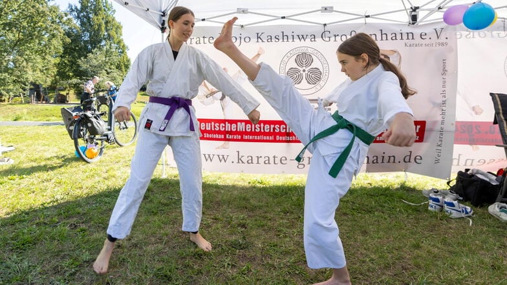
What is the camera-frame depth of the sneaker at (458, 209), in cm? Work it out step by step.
Edges: (443, 206), (472, 214)
Physical size parallel to the image plane ≈ 32.4 cm
Apparent size = sqrt((472 - 443)^2 + (214 - 206)^2) = 30 px
Focal length ≈ 300 px
Depth = focal length * physical size / apparent size = 300 * 32.4 / 30 = 324.0 cm
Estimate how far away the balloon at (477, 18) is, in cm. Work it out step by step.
Edges: (462, 16), (496, 16)
Physical size parallel to the image plane ≈ 32.5 cm
Apparent size = 496 - 462 = 34 px
Depth = focal length * physical size / apparent size = 300 * 32.5 / 34 = 286.8 cm
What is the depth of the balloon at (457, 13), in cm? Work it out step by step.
Edges: (443, 21), (468, 6)
Physical size parallel to the image plane ≈ 31.6 cm
Apparent size = sqrt((468 - 443)^2 + (21 - 6)^2) = 29 px
Depth = focal length * physical size / apparent size = 300 * 31.6 / 29 = 326.9 cm
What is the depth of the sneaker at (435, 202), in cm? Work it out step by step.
Edges: (435, 190), (435, 211)
Physical size parallel to the image plane ≈ 23.2 cm
Apparent size = 211 - 190 = 21 px
Depth = focal length * physical size / apparent size = 300 * 23.2 / 21 = 331.4 cm
